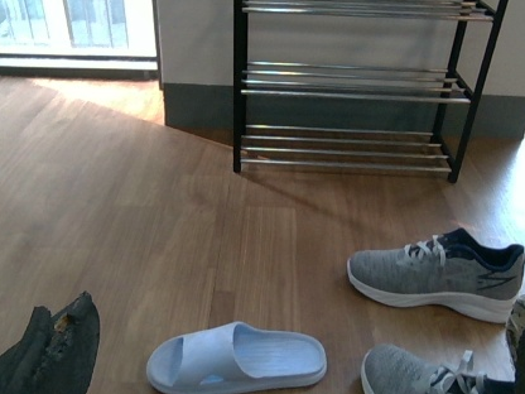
How wide is the slide located at (x=235, y=358) from the gripper's point of view? Answer: approximately 0.086 metres
Longest visible extent of the slide located at (x=235, y=358)? Answer: approximately 0.236 metres
